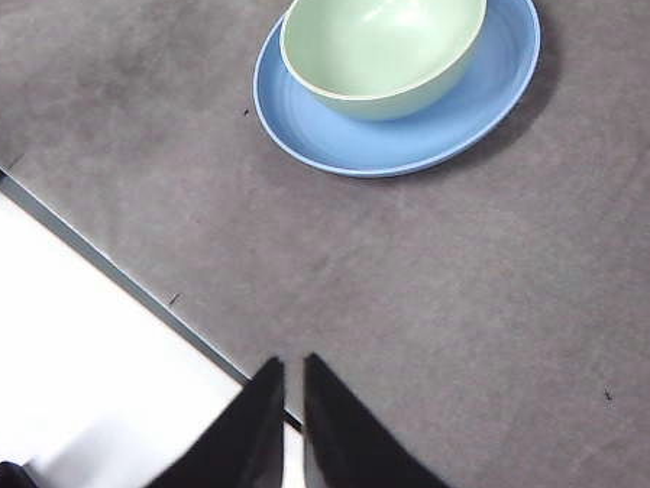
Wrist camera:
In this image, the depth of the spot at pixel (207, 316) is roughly 42.6 centimetres.
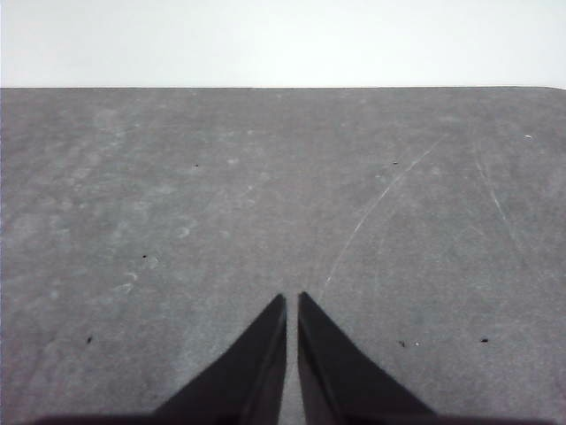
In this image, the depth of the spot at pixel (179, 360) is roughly 23.9 centimetres.
